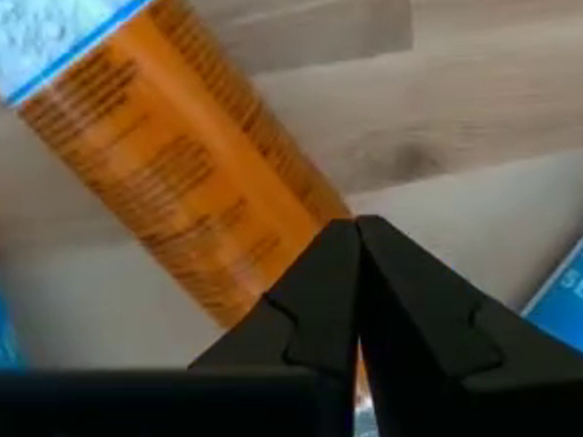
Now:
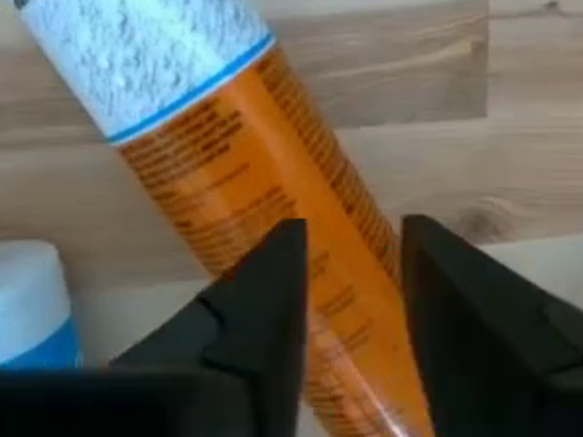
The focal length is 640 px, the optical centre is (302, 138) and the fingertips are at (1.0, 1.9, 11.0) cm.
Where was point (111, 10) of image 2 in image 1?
out of view
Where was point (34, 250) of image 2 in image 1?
out of view
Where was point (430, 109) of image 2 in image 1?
[352, 46]
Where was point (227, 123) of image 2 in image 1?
[122, 72]
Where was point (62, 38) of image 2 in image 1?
out of view
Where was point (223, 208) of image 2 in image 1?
[131, 162]
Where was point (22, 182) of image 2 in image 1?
out of view
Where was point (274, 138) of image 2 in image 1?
[175, 84]
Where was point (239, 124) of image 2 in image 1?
[134, 73]
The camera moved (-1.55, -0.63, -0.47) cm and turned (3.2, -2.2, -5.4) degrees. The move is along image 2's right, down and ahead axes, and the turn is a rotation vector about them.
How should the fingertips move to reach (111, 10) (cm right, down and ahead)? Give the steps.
Same point in image 1: out of view, so can't triangulate
Depth by eye ≈ 13.7 cm
Right of the camera = (x - centre x) * depth / focal length = (111 - 302) * 13.7 / 640 = -4.1 cm
Down from the camera = (y - centre y) * depth / focal length = (10 - 138) * 13.7 / 640 = -2.7 cm
Offset = (right, down, depth) - fingertips = (-4.1, -2.7, 13.7) - (1.0, 1.9, 11.0) = (-5.1, -4.6, 2.7) cm
Would the fingertips close on that exact spot? no
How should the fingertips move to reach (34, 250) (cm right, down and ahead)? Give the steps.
Same point in image 1: out of view, so can't triangulate
Depth by eye ≈ 17.1 cm
Right of the camera = (x - centre x) * depth / focal length = (34 - 302) * 17.1 / 640 = -7.2 cm
Down from the camera = (y - centre y) * depth / focal length = (250 - 138) * 17.1 / 640 = 3.0 cm
Offset = (right, down, depth) - fingertips = (-7.2, 3.0, 17.1) - (1.0, 1.9, 11.0) = (-8.2, 1.1, 6.1) cm
Would the fingertips close on that exact spot? no
